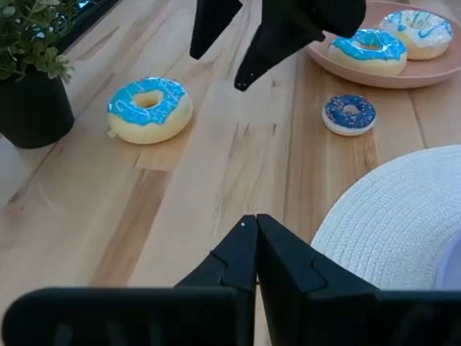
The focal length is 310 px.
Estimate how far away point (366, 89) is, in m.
0.34
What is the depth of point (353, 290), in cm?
5.7
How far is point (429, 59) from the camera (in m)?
0.35
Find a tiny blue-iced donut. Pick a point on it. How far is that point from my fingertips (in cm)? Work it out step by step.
Where the fingertips would meet: at (258, 231), depth ≈ 11.0 cm
Tiny blue-iced donut: at (348, 113), depth ≈ 28.9 cm
Forward = object depth − fingertip depth = 28.9 − 11.0 = 17.9 cm
Right of the fingertips ≈ 10.0 cm
Down from the fingertips ≈ -7.8 cm
Straight-line distance = √(forward² + right² + down²) = √(17.9² + 10.0² + (-7.8)²) = 21.9 cm
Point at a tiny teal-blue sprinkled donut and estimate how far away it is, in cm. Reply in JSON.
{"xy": [138, 115], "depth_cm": 28.0}
